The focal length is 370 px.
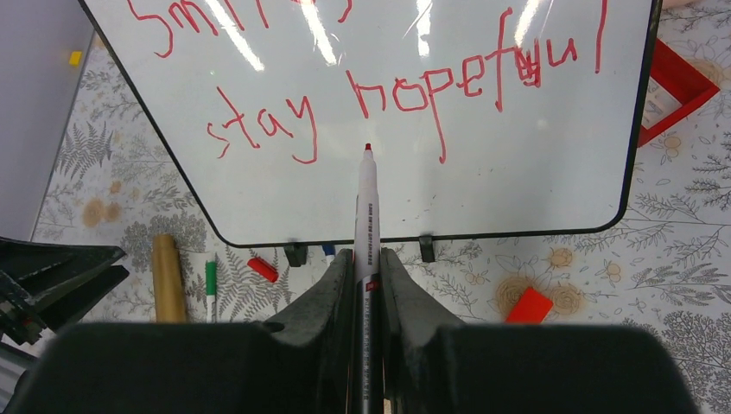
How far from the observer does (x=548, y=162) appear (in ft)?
0.985

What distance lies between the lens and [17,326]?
30.3cm

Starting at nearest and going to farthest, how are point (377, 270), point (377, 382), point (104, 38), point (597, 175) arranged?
point (377, 382)
point (377, 270)
point (597, 175)
point (104, 38)

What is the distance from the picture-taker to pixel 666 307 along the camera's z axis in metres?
0.320

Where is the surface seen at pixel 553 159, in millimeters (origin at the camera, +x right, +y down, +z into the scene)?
(151, -38, 298)

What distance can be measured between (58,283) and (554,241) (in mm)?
451

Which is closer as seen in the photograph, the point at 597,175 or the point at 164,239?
the point at 597,175

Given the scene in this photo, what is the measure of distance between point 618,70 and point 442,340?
289 millimetres

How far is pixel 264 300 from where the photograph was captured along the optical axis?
44.9cm

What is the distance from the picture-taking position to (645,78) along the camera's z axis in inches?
9.84

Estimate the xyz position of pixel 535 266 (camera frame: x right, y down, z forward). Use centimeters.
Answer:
(16.5, 5.8, 36.0)

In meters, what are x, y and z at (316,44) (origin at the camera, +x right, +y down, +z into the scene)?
(-0.038, -0.125, 0.288)

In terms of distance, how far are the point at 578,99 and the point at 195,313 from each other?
0.478m

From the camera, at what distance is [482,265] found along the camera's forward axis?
37.6 centimetres

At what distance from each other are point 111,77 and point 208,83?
417mm

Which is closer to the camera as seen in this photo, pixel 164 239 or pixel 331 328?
pixel 331 328

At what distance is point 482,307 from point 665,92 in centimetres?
26.8

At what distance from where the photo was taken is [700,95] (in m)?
0.314

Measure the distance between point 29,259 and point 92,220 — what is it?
0.282 meters

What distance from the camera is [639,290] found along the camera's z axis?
328mm

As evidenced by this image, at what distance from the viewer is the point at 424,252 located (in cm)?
37.2

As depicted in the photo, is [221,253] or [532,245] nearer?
[532,245]

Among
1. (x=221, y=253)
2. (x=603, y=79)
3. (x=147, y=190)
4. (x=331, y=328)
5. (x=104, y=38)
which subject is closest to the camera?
(x=331, y=328)
